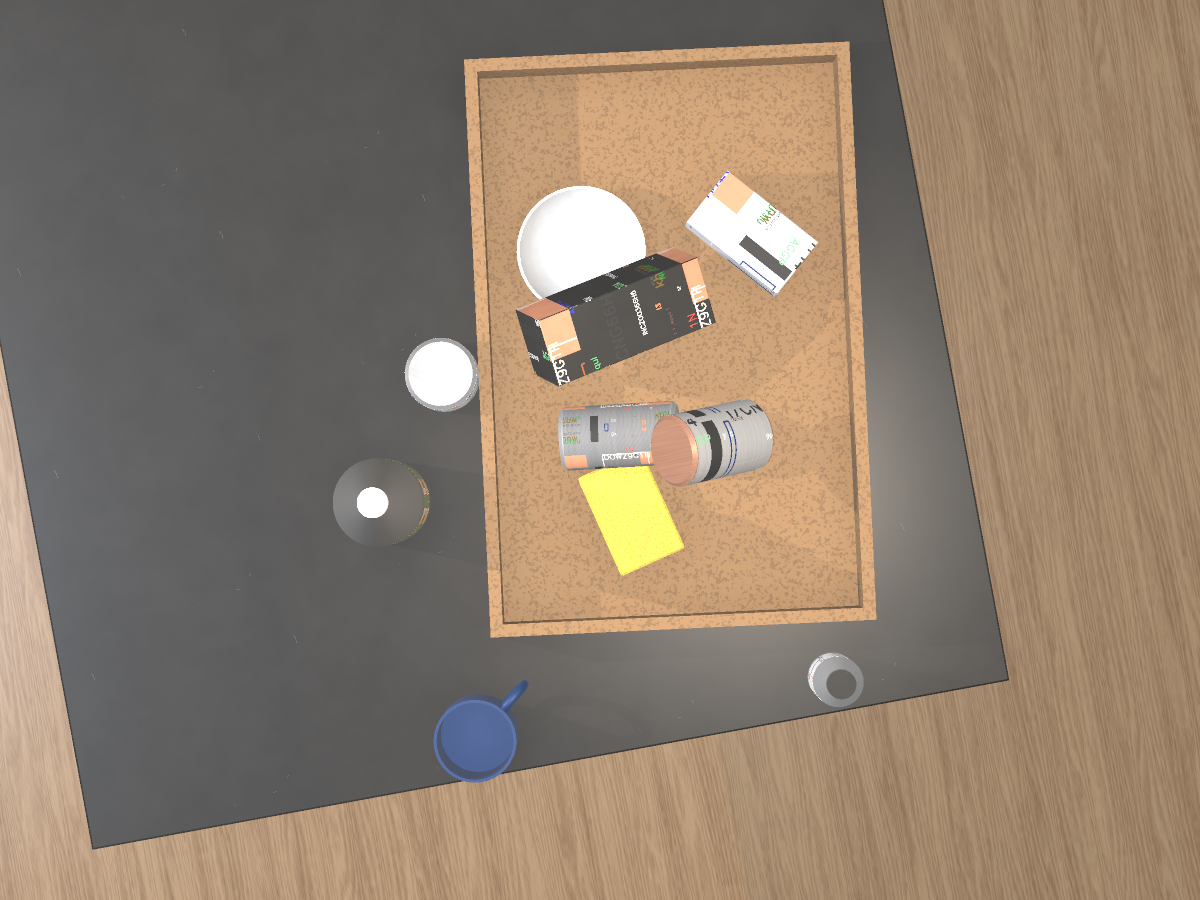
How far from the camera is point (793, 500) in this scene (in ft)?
13.15

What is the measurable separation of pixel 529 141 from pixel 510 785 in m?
1.12

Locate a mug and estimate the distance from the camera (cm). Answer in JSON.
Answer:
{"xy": [478, 736], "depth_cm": 400.4}

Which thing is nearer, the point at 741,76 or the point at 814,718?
the point at 741,76

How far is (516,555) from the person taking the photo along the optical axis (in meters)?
4.01

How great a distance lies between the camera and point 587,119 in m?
4.01

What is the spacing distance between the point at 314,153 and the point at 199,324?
218 millimetres

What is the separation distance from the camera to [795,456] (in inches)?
157.81

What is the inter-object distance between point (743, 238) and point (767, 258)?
3.2 cm

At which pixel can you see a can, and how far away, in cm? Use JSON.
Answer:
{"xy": [609, 434], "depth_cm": 391.9}

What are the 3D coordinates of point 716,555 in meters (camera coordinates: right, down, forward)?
(0.123, 0.111, 4.007)

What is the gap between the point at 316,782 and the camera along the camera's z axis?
4008 mm

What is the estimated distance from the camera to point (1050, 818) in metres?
4.84

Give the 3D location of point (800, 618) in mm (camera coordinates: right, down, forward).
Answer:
(208, 175, 3935)

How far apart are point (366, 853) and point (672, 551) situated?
40.58 inches

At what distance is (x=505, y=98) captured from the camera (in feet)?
13.16

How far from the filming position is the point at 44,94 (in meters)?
4.01

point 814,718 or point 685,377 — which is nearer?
point 685,377
